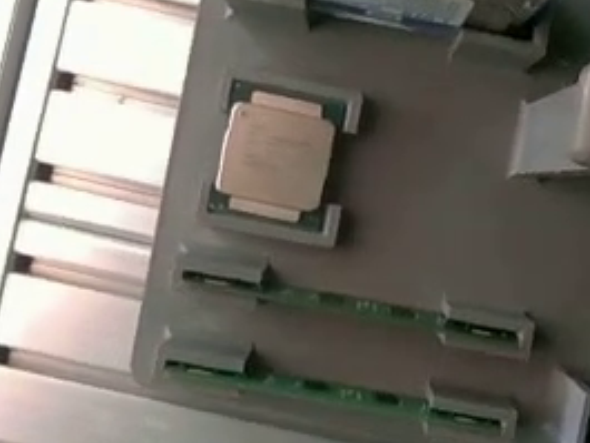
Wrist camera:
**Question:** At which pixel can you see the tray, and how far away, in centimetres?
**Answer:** [426, 201], 36.6 centimetres

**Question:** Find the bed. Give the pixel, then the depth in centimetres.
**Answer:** This photo doesn't show any bed.

